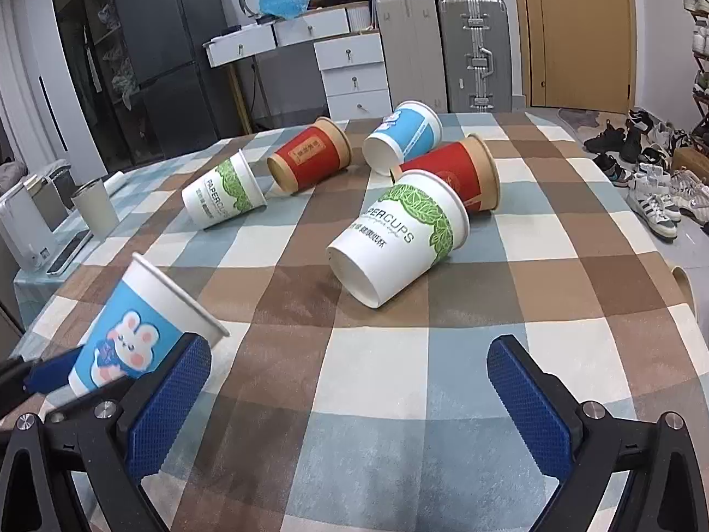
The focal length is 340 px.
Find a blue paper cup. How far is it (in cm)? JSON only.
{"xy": [410, 131], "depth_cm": 41.1}
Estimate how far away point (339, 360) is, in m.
0.226
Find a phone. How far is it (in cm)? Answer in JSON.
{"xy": [83, 237], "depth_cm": 76.3}
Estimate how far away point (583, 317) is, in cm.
20.4
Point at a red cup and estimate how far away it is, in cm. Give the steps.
Pixel: (319, 150)
Edge pixels: (296, 136), (324, 178)
Apparent span = √((324 - 296)² + (178 - 136)²) = 50 px
True span ≈ 6.8 cm
Depth = focal length × true span / apparent span = 340 × 6.8 / 50 = 46.2 cm
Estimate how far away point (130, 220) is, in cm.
50.9
